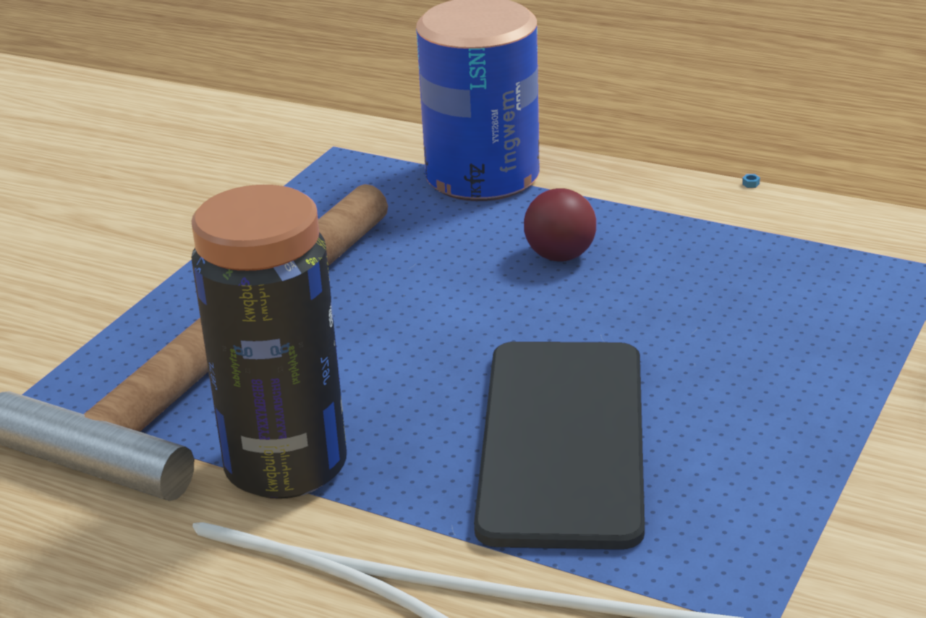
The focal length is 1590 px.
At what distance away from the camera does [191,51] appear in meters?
3.192

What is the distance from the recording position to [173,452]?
2.458ft

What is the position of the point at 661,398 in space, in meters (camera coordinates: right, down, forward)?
(0.102, 0.046, 0.815)

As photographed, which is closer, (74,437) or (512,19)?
(74,437)

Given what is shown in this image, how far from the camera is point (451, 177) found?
3.267ft

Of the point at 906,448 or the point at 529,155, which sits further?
the point at 529,155

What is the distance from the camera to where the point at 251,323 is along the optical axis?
2.291 feet

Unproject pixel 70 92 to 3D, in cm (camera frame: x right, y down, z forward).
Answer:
(-29.0, -16.0, 117.5)

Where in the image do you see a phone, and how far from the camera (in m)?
(562, 448), 0.769 m

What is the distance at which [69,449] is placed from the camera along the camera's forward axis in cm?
76.7

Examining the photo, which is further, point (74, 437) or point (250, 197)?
point (74, 437)

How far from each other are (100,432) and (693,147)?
2081 millimetres

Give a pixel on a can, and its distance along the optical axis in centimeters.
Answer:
(479,98), 96.1 centimeters

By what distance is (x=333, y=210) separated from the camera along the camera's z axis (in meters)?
0.949

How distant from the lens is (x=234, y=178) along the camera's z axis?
104.6 centimetres

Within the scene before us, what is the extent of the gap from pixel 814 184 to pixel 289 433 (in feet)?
6.570

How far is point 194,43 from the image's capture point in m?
3.230

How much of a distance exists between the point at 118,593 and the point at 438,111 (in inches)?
15.40

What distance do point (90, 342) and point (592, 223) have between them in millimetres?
292
